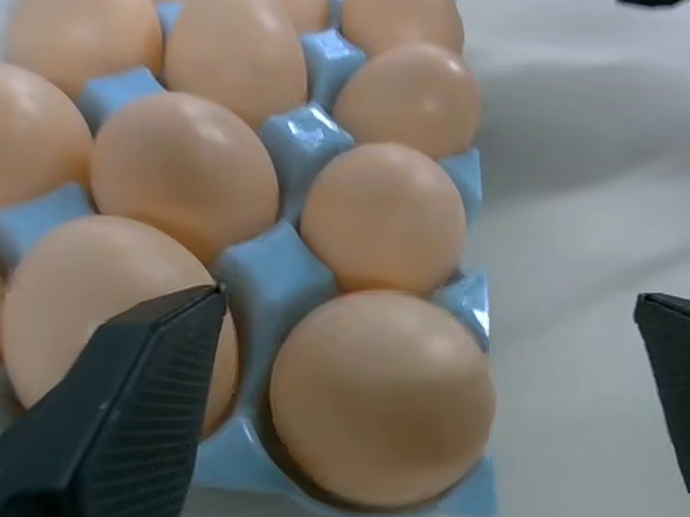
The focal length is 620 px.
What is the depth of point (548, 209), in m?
0.216
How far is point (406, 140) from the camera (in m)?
0.176
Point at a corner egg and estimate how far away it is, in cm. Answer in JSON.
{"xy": [380, 398], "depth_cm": 10.7}
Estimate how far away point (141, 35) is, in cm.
17.7
